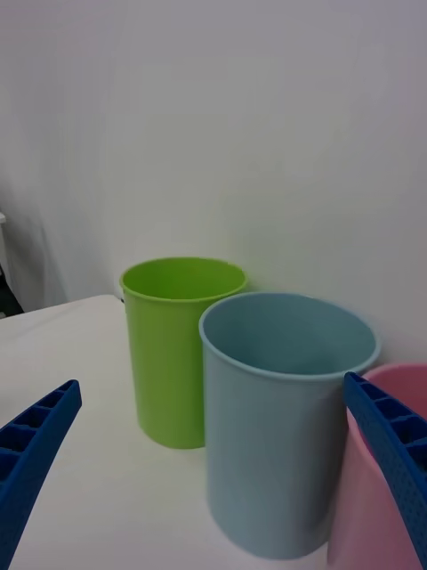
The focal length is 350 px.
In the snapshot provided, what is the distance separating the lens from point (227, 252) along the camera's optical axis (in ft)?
1.749

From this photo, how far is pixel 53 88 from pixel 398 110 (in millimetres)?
1009

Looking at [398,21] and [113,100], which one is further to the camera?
[113,100]

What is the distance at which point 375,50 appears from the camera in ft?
0.995

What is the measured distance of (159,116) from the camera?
594mm

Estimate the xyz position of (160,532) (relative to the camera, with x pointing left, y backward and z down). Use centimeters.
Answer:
(5.2, -36.5, 25.8)

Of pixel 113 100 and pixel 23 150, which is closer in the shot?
pixel 113 100

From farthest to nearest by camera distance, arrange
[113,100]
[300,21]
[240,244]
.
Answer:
1. [113,100]
2. [240,244]
3. [300,21]

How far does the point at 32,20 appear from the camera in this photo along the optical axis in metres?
1.008

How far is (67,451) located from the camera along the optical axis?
461 millimetres

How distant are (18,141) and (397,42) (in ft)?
5.305

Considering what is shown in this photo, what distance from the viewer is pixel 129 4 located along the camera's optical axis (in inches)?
23.35

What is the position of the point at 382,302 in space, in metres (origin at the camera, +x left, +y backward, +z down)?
(-0.175, -0.352, 0.015)

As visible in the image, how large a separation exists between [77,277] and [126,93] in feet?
2.351

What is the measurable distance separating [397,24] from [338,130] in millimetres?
90

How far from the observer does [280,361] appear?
42.6 centimetres

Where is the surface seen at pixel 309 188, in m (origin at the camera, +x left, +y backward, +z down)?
(-0.111, -0.391, -0.111)

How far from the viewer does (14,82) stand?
4.339ft

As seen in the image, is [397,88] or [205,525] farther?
[205,525]

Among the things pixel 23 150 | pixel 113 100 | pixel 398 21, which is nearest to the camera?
pixel 398 21

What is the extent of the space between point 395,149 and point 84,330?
2.207 feet

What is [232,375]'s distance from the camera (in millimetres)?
280

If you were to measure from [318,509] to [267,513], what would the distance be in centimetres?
4.8
